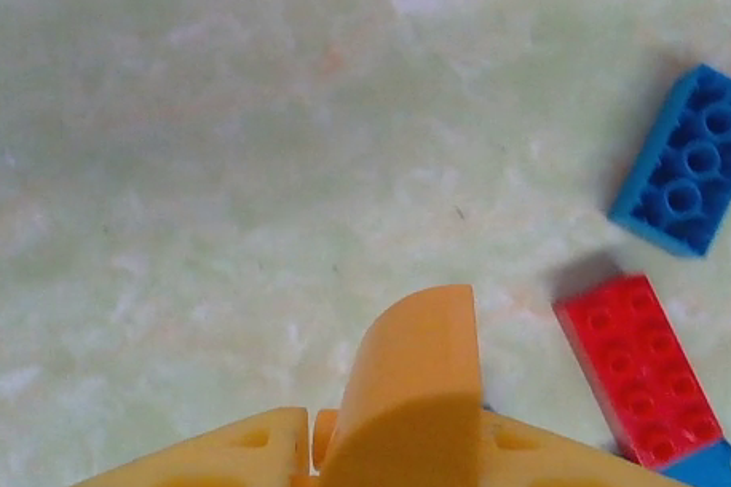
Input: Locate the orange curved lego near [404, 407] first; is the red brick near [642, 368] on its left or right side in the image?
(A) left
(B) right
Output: B
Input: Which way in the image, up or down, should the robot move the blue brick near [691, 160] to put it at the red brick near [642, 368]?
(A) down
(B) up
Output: A
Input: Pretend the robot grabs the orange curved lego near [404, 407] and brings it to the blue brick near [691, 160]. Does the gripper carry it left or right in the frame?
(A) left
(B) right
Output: B
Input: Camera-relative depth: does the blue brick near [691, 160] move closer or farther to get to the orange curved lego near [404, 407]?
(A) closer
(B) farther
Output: A
